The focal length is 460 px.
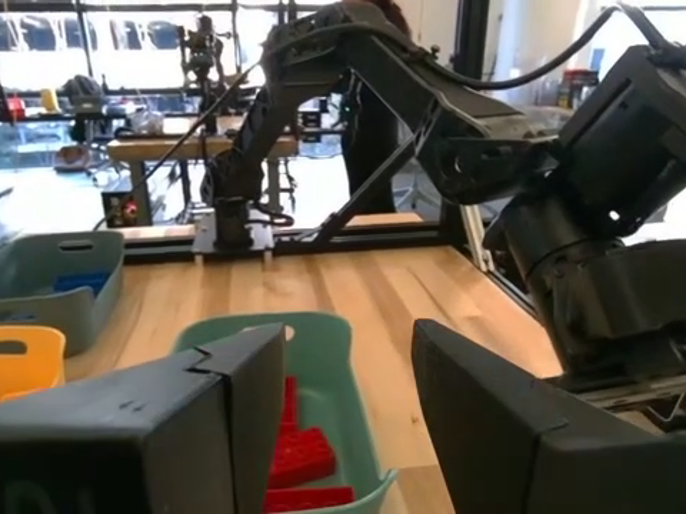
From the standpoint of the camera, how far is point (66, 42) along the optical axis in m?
3.621

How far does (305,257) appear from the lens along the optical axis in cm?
74.6

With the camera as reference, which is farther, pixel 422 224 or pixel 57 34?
pixel 57 34

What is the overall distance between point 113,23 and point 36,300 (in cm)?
410.8

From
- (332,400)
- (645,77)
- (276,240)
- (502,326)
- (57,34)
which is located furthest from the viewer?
(57,34)

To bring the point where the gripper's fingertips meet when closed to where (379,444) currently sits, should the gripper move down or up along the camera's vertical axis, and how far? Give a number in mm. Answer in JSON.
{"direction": "down", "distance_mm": 133}

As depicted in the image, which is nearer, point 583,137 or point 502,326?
point 583,137

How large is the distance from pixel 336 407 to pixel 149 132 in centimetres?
192.0

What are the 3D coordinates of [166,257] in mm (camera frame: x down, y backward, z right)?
(1, -718, -283)

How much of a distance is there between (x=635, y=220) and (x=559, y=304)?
0.062 meters

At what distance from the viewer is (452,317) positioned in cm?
57.6

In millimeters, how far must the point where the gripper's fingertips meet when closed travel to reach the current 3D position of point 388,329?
445

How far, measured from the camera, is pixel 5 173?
149.04 inches

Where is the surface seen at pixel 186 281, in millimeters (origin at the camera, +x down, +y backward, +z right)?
(36, -653, -227)

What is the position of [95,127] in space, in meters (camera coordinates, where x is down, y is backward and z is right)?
(-1.066, -3.649, -2.046)

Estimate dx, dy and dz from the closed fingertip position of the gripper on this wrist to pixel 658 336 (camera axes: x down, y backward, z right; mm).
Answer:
(18, -122, 149)

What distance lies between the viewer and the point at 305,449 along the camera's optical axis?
0.337m

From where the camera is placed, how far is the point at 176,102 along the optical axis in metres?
3.801

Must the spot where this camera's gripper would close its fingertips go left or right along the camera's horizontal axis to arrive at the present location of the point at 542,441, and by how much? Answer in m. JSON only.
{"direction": "right", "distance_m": 0.023}

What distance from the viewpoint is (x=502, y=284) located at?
2.164 ft

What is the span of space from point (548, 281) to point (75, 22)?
14.705 feet

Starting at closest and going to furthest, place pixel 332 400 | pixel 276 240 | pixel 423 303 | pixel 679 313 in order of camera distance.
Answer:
pixel 679 313 < pixel 332 400 < pixel 423 303 < pixel 276 240

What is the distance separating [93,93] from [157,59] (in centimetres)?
61.8

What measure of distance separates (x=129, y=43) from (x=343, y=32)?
4111mm

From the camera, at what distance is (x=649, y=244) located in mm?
215

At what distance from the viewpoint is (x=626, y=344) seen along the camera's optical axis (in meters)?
0.235

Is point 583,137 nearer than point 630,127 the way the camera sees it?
No
